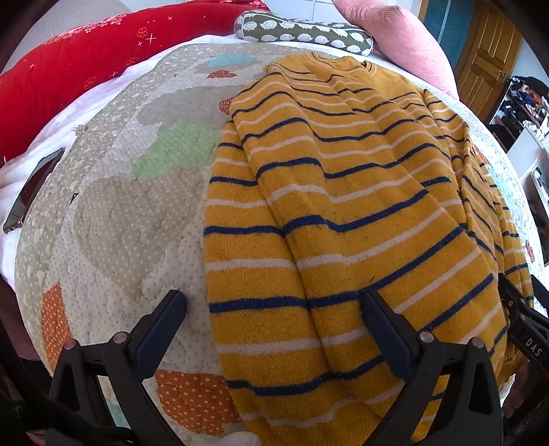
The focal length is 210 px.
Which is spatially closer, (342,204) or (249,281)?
(249,281)

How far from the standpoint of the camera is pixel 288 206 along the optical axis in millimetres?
115

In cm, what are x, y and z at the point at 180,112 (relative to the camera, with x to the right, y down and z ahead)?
(-9.3, -11.7, 17.2)

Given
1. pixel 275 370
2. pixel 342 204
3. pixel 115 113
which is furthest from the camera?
pixel 115 113

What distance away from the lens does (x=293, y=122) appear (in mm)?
143

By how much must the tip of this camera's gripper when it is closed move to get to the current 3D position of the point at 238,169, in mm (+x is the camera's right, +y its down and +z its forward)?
(-24, -75, 6)

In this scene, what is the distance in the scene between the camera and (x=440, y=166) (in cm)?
12.5

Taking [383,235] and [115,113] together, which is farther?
[115,113]

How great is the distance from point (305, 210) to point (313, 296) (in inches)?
1.78

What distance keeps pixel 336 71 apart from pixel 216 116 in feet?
0.609

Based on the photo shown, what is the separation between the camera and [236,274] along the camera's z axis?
10.1 cm

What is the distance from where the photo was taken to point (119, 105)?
180 mm

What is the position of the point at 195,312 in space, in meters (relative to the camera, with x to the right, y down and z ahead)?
(-0.042, 0.043, 0.101)

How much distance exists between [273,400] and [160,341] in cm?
5.7

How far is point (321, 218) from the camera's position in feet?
0.364

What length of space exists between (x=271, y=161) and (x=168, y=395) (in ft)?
0.516

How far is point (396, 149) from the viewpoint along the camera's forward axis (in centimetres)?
15.4

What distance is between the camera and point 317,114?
0.172 m

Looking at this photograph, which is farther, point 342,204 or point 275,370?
point 342,204

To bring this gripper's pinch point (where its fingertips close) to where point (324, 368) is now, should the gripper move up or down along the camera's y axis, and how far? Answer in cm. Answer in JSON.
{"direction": "down", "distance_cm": 3.2}

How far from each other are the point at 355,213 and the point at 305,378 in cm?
9.7

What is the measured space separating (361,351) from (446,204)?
11.7 cm

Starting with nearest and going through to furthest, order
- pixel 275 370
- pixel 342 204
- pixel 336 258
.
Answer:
pixel 275 370, pixel 336 258, pixel 342 204

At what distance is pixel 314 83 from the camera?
7.87 inches

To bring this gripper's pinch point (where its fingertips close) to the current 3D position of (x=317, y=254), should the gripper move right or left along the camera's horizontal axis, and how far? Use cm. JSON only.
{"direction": "right", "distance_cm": 2.2}

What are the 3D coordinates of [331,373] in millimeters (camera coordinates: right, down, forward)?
(29, 71, 85)

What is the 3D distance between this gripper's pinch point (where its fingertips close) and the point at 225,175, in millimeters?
78
